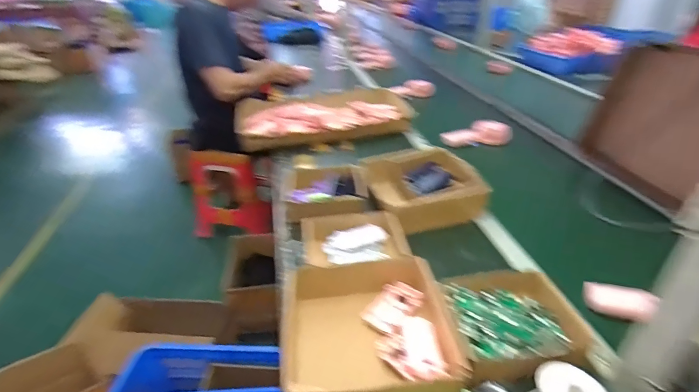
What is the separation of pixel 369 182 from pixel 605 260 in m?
0.721

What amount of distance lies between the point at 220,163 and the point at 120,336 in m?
0.875

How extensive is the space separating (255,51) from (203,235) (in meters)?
1.248

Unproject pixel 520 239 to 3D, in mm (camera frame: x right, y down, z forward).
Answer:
(553, 142, 1230)

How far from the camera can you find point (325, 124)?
1128 mm

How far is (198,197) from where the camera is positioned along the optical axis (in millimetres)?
1907

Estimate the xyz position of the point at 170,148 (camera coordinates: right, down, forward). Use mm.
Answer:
(-999, -263, 2120)

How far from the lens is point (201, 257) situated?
6.701 ft

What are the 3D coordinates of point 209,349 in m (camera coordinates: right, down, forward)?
(-0.369, 0.407, 1.005)

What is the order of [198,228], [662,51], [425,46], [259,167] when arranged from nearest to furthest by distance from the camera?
[662,51], [259,167], [198,228], [425,46]

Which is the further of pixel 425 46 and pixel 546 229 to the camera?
pixel 425 46

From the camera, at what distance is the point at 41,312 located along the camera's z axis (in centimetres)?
146.6

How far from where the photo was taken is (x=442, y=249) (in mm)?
699

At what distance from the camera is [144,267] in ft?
6.083

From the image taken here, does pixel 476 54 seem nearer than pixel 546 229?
No

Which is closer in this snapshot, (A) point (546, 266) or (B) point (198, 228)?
(A) point (546, 266)

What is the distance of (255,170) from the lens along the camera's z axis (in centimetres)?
173.6

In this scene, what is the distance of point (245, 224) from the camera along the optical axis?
1.817 m

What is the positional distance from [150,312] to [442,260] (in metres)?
1.084

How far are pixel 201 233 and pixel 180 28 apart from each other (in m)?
1.041

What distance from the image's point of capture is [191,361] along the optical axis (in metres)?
0.982

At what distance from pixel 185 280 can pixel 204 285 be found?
10.2 cm

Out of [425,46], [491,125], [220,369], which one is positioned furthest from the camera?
[425,46]
